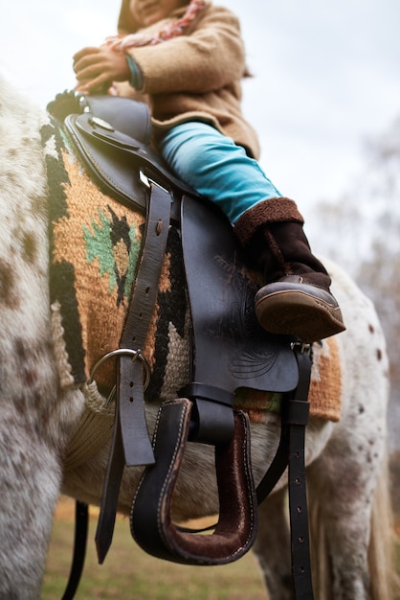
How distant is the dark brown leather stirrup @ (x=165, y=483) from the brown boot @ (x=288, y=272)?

0.264 meters

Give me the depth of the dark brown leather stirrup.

0.799 meters

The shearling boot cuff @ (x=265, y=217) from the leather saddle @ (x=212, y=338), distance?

0.146 meters

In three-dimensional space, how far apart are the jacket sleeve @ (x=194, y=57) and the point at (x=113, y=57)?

0.100 meters

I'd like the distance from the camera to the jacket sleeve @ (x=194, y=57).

1.041 meters

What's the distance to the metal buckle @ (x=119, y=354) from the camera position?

0.821 meters

